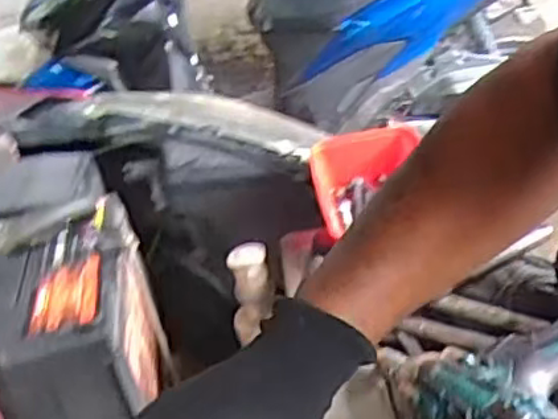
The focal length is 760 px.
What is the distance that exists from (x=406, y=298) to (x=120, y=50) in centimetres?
181.3

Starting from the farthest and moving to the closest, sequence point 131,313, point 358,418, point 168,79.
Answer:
point 168,79, point 131,313, point 358,418

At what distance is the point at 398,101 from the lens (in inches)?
84.12

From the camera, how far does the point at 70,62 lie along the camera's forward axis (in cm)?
216.2

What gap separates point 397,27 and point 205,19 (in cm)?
100.9

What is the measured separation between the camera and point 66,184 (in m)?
0.893

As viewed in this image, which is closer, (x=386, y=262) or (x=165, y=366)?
(x=386, y=262)

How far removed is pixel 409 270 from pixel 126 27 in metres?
1.734

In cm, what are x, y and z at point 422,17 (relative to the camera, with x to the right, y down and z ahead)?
(38.0, -50.7, 198.6)

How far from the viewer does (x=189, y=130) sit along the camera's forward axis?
36.62 inches

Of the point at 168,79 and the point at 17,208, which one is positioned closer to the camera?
the point at 17,208

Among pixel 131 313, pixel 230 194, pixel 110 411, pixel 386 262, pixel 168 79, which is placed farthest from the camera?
pixel 168 79

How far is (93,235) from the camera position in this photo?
2.429 ft

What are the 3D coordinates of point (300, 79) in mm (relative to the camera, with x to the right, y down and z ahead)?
(62, -357, 2098)

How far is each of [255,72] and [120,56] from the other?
0.845 metres

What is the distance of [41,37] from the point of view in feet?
6.962

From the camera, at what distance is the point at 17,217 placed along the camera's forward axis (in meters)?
0.815

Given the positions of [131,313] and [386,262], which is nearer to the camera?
[386,262]

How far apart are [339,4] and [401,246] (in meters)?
1.818

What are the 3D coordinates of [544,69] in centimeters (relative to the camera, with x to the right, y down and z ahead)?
(13.6, -7.2, 38.0)

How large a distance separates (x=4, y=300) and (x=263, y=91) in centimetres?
202.4

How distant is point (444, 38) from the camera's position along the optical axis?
2.064 metres

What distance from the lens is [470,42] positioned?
6.890 ft
